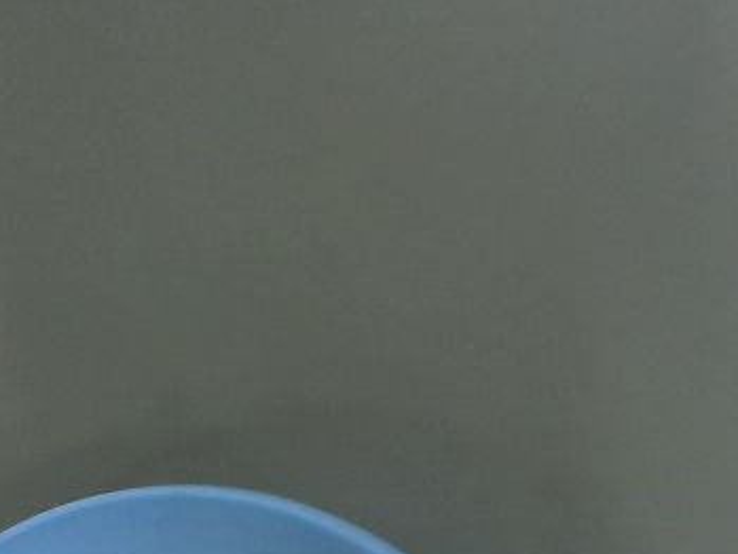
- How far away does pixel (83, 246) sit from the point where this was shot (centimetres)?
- 30.5 cm
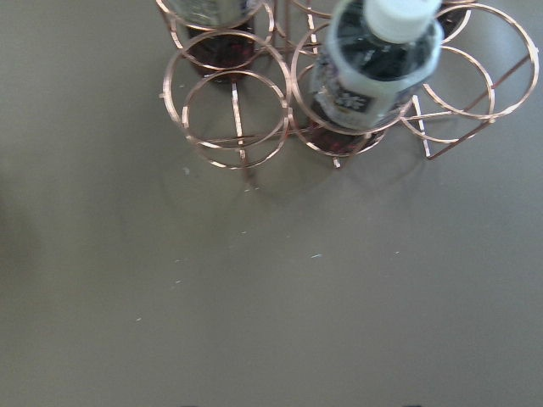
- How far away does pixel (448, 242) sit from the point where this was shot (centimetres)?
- 38.8 cm
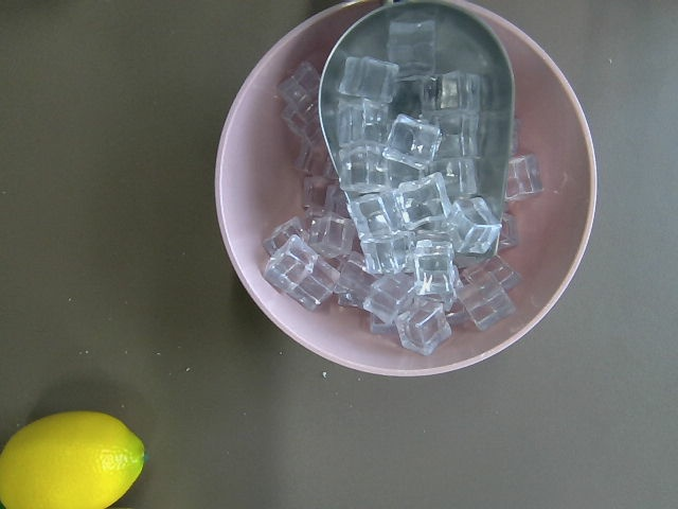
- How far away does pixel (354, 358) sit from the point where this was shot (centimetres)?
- 26.8 cm
